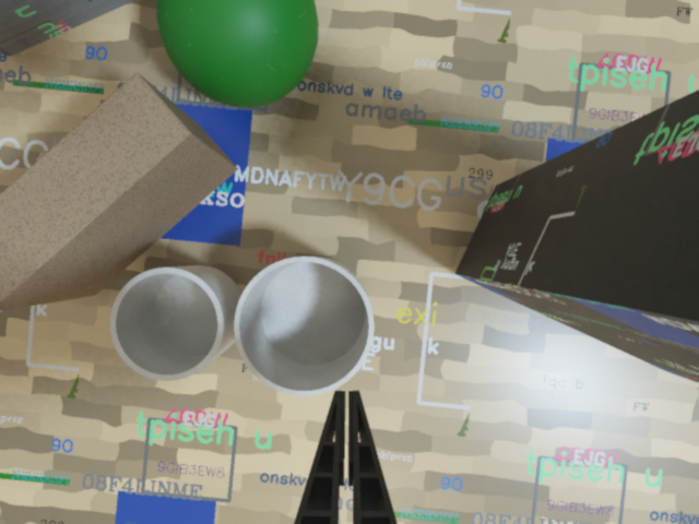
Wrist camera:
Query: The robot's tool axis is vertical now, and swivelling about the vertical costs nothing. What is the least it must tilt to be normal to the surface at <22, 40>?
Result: 90 degrees
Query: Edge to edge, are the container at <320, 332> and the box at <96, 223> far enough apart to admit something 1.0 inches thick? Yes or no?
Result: Yes
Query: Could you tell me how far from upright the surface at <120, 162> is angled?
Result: 90 degrees
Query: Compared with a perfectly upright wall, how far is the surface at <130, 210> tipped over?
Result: 0 degrees
